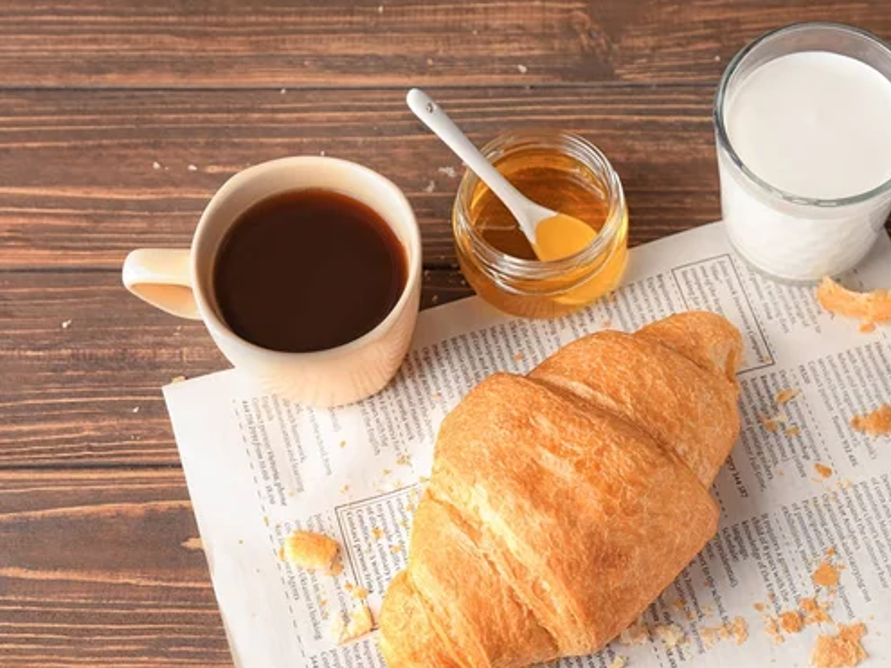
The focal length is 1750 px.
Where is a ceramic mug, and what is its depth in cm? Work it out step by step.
Location: (272, 366)
Endpoints: (135, 251), (413, 326)
Apparent size = sqrt((413 - 135)**2 + (326 - 251)**2) = 288 px
Actual size ~ 10.2 cm
Depth = focal length * actual size / apparent size = 1750 * 10.2 / 288 = 62.0 cm
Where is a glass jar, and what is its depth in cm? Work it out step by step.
Location: (537, 274)
Endpoints: (526, 315), (562, 132)
Apparent size = sqrt((562 - 526)**2 + (315 - 132)**2) = 187 px
Actual size ~ 7.1 cm
Depth = focal length * actual size / apparent size = 1750 * 7.1 / 187 = 66.4 cm
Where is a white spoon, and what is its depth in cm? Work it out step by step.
Location: (522, 209)
Endpoints: (405, 96), (576, 251)
Apparent size = sqrt((576 - 405)**2 + (251 - 96)**2) = 231 px
Actual size ~ 8.7 cm
Depth = focal length * actual size / apparent size = 1750 * 8.7 / 231 = 65.9 cm
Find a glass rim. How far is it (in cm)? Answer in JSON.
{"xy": [848, 198], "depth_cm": 61.6}
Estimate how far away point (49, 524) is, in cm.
65.1
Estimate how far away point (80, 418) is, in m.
0.665
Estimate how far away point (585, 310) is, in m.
0.676
